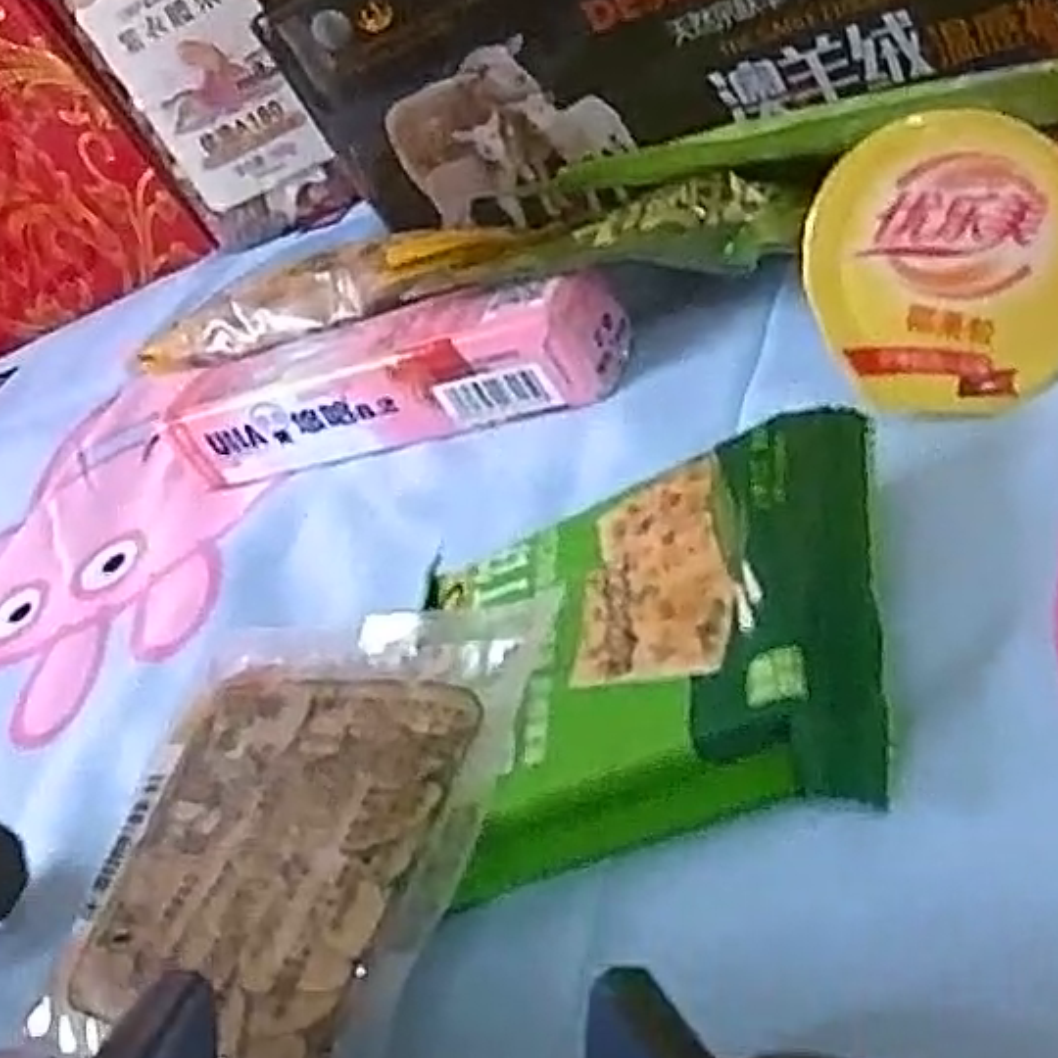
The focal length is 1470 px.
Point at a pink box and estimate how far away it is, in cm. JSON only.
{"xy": [396, 381], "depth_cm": 30.0}
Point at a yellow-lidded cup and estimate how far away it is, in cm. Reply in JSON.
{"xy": [955, 263], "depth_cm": 20.2}
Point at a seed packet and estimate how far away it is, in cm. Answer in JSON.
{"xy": [279, 870], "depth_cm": 19.9}
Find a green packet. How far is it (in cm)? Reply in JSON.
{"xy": [690, 616], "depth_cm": 18.9}
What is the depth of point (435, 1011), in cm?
19.2
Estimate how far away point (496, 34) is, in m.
0.316
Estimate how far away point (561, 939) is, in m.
0.190
